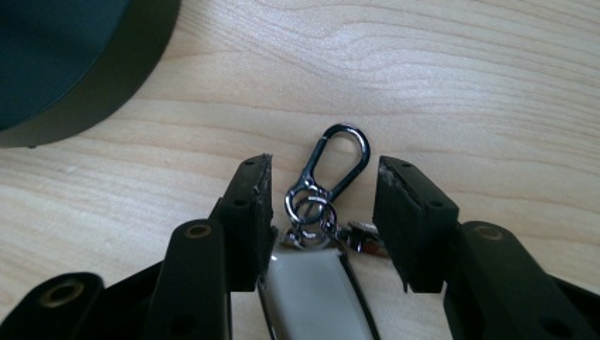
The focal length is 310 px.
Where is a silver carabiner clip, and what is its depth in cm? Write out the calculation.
Pixel: (307, 186)
Edge pixels: (289, 214), (360, 131)
Size in pixels = sqrt((360 - 289)^2 + (214 - 131)^2) = 109 px
Physical size: about 4.5 cm
Depth = focal length * physical size / size in pixels = 310 * 4.5 / 109 = 12.8 cm
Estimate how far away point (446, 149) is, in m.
0.13
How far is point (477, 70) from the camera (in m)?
0.13
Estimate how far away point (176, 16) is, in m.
0.13
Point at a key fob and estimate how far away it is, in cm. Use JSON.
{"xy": [316, 308], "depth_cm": 11.8}
